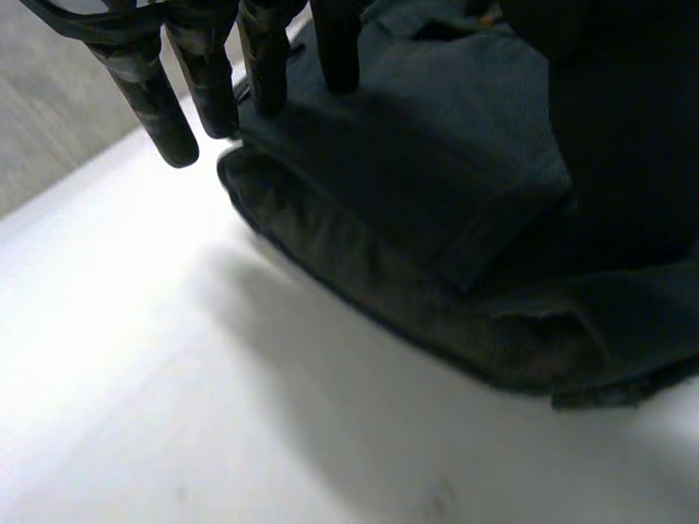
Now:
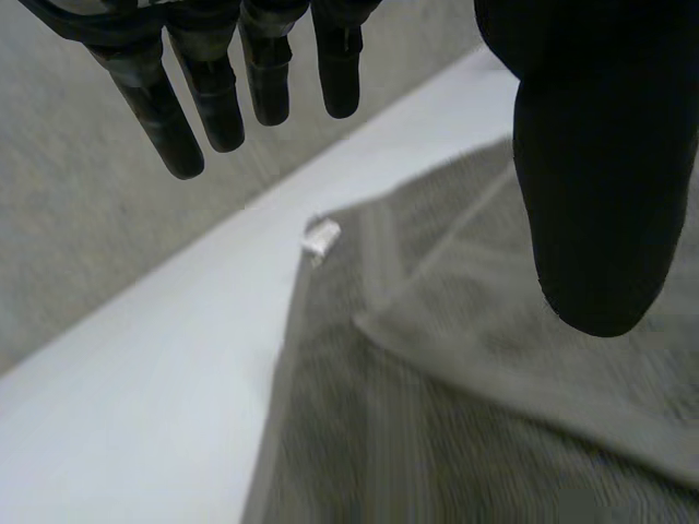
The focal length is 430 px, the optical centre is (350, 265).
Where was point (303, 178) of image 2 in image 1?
[109, 156]
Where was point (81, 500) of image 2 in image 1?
out of view
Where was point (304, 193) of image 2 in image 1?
[98, 174]
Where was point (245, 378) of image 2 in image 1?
out of view
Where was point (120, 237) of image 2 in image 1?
out of view
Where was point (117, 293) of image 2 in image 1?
out of view
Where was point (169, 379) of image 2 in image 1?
out of view
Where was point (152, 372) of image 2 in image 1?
out of view
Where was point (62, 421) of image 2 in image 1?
out of view
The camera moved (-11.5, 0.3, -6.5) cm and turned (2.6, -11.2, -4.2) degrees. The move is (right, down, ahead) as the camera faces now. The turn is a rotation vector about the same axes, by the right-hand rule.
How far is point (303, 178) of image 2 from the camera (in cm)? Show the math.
Match in image 1: (109, 156)
Lens distortion: small
Without the rotation = (109, 156) rotated by (-2.6, 11.2, 4.2) degrees = (218, 172)
Parallax in x = 218 - 303 = -85 px
Pixels from centre = 218 - 350 = -132 px
Depth = (focal length * move right - pixels from centre * move ahead) / parallax = (430 * (-11.5) - (-132) * (-6.5)) / (-85) = (-4945 - 858) / (-85) = -5803 / (-85) = 68.3 cm
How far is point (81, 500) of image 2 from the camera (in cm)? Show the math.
Match in image 1: out of view, so can't triangulate
Depth by eye ≈ 29.4 cm
